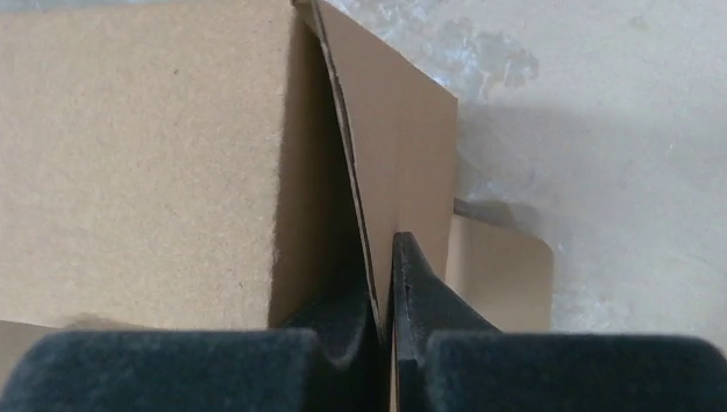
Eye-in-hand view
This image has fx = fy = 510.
**Question:** Which one is more in the foreground, the spot at [649, 36] or the spot at [465, 359]?
**Answer:** The spot at [465, 359].

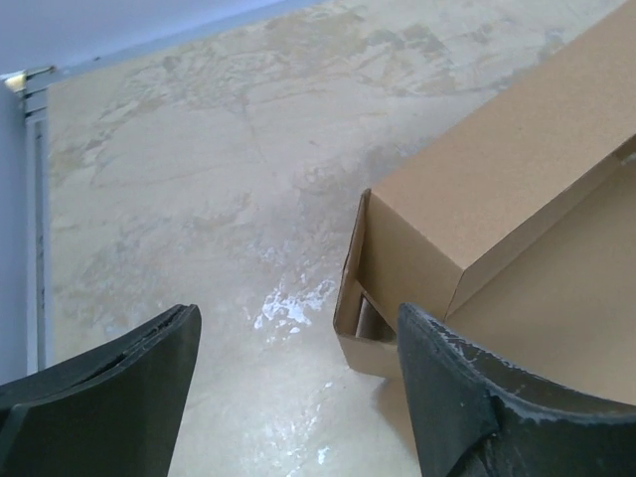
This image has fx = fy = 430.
**Question:** Which one is more in the foreground, the spot at [35, 37] or the spot at [620, 342]?
**Answer:** The spot at [620, 342].

